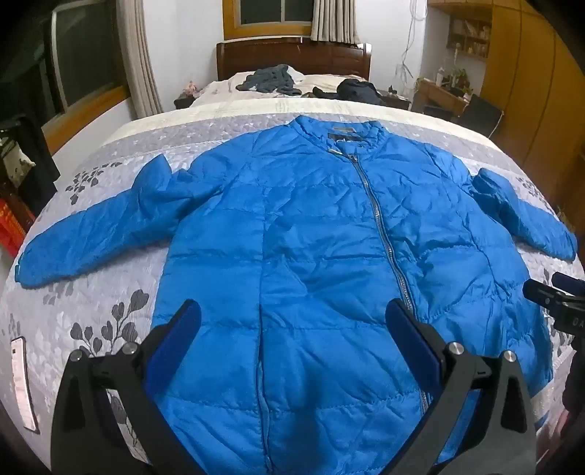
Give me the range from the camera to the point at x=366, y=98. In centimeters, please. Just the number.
65
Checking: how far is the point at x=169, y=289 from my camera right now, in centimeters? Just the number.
18
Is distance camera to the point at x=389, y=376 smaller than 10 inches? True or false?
true
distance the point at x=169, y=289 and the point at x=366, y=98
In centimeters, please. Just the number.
81
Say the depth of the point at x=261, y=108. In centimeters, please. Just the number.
52
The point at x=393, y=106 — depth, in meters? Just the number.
2.13
